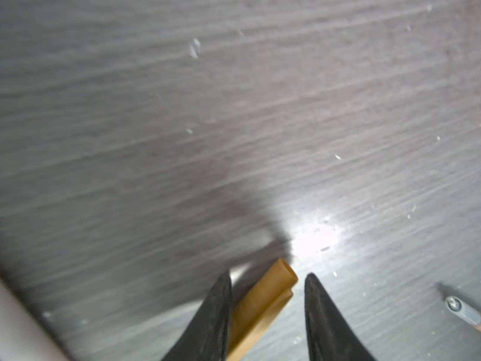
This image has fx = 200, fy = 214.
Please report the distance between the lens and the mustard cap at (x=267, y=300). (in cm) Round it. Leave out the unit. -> 9
